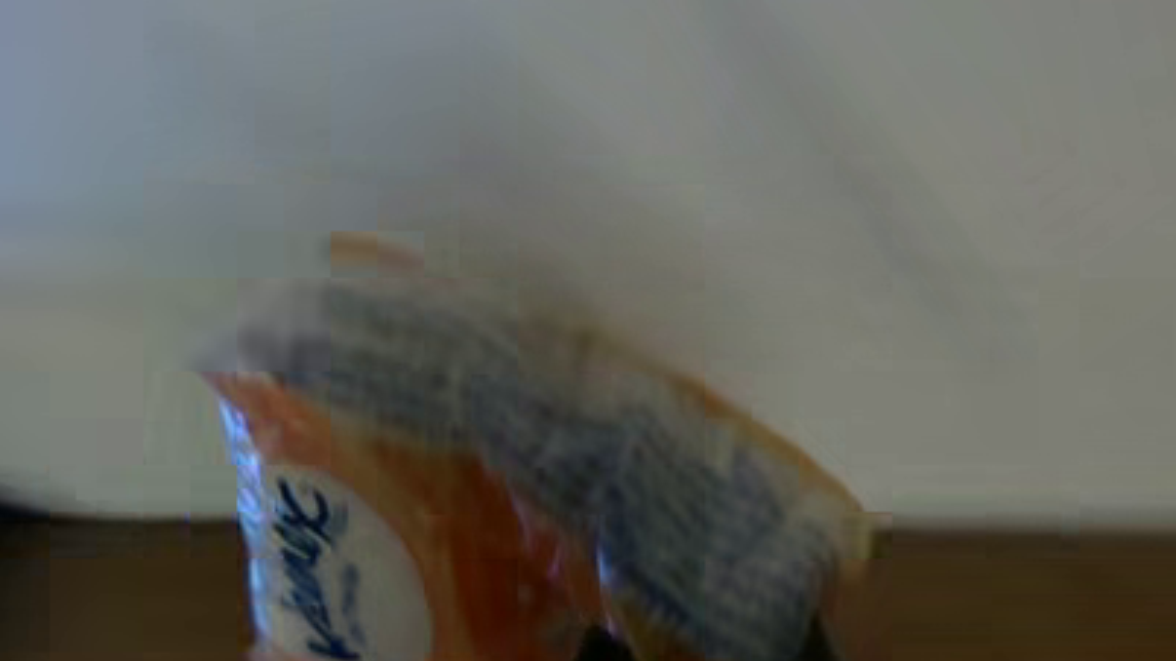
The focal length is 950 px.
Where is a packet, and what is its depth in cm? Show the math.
Position in the image: (390, 419)
Edges: (224, 420), (798, 649)
Size in pixels = sqrt((798 - 224)**2 + (649 - 420)**2) = 618 px
Physical size ~ 5.9 cm
Depth = focal length * physical size / size in pixels = 950 * 5.9 / 618 = 9.1 cm
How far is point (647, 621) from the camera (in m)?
0.078
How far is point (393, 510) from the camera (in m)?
0.094
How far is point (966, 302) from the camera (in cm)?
26.7
